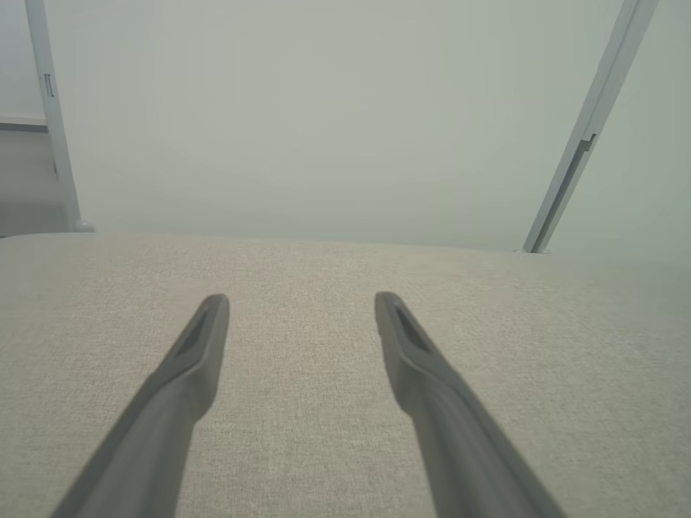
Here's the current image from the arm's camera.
depth reading for the grey fabric tabletop seen at (292, 441) (cm) ... 21.0
pixel (228, 175) camera range (cm) ... 63.2
pixel (321, 144) camera range (cm) ... 62.3
camera-to-pixel (586, 352) distance (cm) ... 32.2
